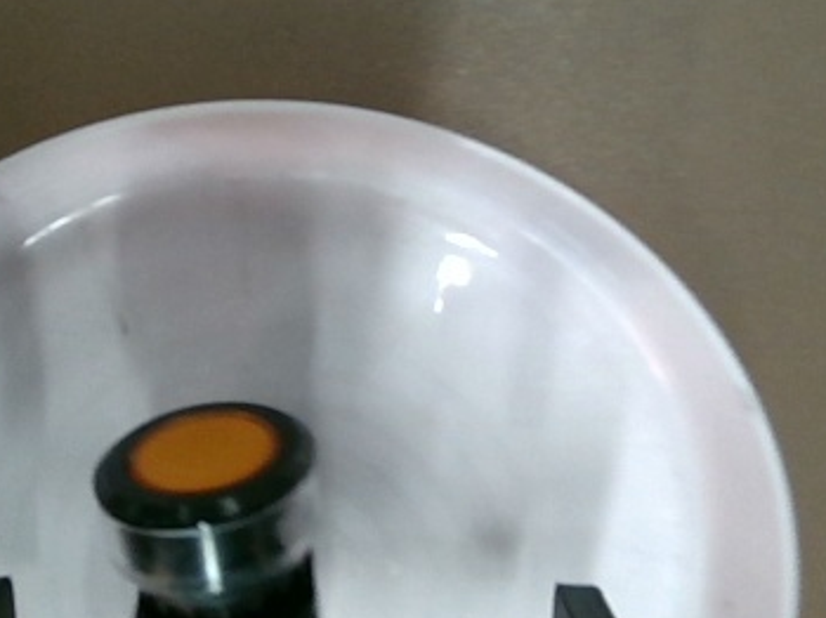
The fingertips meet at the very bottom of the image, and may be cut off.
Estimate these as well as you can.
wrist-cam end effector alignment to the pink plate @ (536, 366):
44 millimetres right; 43 millimetres up
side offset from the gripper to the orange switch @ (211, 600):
11 millimetres left
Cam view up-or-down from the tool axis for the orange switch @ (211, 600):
Up
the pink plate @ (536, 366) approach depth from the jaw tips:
5 millimetres
